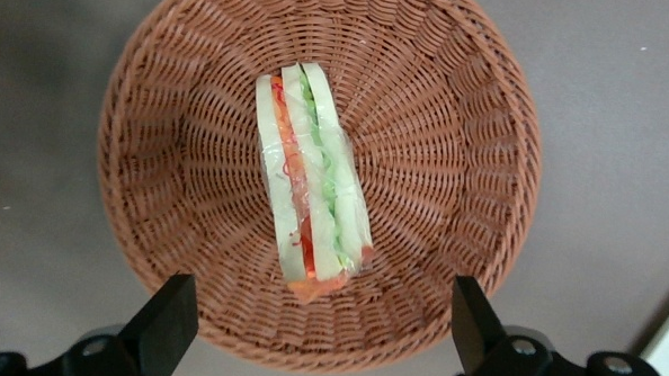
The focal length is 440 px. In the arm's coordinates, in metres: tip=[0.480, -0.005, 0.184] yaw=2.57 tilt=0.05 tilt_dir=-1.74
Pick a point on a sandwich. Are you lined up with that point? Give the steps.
Sandwich: at (312, 185)
Spot straight below the gripper: (338, 227)
Error right in the picture ≈ -0.015 m
Error up in the picture ≈ 0.019 m
Picture right, in the arm's axes = (cos(yaw), sin(yaw)) = (cos(2.57), sin(2.57)) = (-0.841, 0.541)
Picture up, in the arm's axes = (-sin(yaw), cos(yaw)) = (-0.541, -0.841)
Move = error right * picture right + error up * picture up = -0.015 * (-0.841, 0.541) + 0.019 * (-0.541, -0.841) = (0.002, -0.024) m
Target = tip + move = (0.480, -0.005) + (0.002, -0.024) = (0.482, -0.029) m
Distance to move = sqrt(0.002^2 + (-0.024)^2) = 0.024 m
Lined up (within 0.02 m)? 0.024 >= 0.02, so no
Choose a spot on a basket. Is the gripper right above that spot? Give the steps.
Basket: at (447, 91)
Spot straight below the gripper: (338, 227)
Error right in the picture ≈ 0.075 m
Error up in the picture ≈ 0.070 m
Picture right, in the arm's axes = (cos(yaw), sin(yaw)) = (cos(2.57), sin(2.57)) = (-0.841, 0.541)
Picture up, in the arm's axes = (-sin(yaw), cos(yaw)) = (-0.541, -0.841)
Move = error right * picture right + error up * picture up = 0.075 * (-0.841, 0.541) + 0.070 * (-0.541, -0.841) = (-0.101, -0.018) m
Target = tip + move = (0.480, -0.005) + (-0.101, -0.018) = (0.379, -0.023) m
Distance to move = sqrt((-0.101)^2 + (-0.018)^2) = 0.103 m
Lined up (within 0.02 m)? 0.103 >= 0.02, so no
